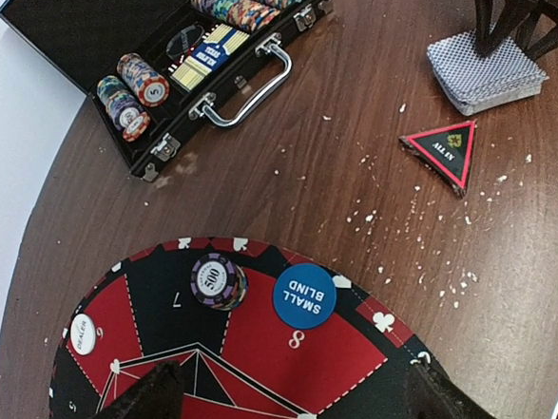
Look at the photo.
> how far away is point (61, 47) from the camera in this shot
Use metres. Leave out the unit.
0.347
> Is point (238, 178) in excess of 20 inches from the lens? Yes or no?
No
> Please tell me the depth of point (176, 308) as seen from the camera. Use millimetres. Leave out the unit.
268
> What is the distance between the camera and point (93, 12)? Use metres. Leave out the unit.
0.348
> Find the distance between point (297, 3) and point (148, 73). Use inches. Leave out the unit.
7.5
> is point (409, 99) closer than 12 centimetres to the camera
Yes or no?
No
